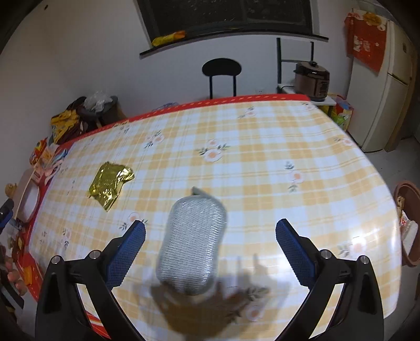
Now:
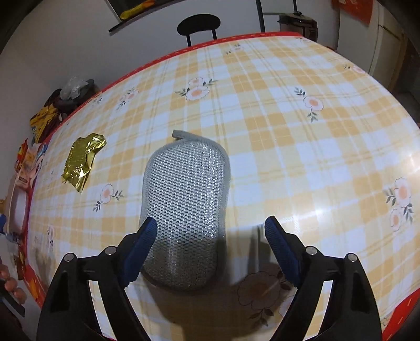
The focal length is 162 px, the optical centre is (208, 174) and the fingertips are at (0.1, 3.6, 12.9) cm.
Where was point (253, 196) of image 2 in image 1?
[238, 242]
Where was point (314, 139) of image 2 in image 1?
[288, 207]
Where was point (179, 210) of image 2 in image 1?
[190, 244]
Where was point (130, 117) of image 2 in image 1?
[157, 161]
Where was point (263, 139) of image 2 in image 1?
[252, 203]
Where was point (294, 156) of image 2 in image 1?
[270, 218]
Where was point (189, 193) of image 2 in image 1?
[198, 233]
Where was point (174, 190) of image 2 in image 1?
[189, 230]
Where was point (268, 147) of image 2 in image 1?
[255, 209]
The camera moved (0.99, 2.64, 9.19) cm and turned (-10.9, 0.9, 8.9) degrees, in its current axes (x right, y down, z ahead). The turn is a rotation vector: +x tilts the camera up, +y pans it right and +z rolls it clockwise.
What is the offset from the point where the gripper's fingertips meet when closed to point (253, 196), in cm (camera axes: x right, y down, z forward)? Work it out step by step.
Same point in image 1: (238, 242)
Lens distortion: too large to triangulate
Depth by eye ≈ 14.9 cm
Right of the camera ≈ 4.3 cm
Down from the camera ≈ 2.1 cm
Offset = (right, down, depth) − fingertips = (4.3, 2.1, 14.9) − (0.1, 3.6, 12.9) = (4.2, -1.5, 2.0) cm
Would the fingertips close on that exact spot? no
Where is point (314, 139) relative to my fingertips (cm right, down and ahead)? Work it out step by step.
Same point in image 1: (288, 207)
Lens distortion: too large to triangulate
Depth by eye ≈ 15.2 cm
Right of the camera ≈ 11.9 cm
Down from the camera ≈ -3.9 cm
Offset = (right, down, depth) − fingertips = (11.9, -3.9, 15.2) − (0.1, 3.6, 12.9) = (11.8, -7.5, 2.3) cm
Would the fingertips close on that exact spot? no
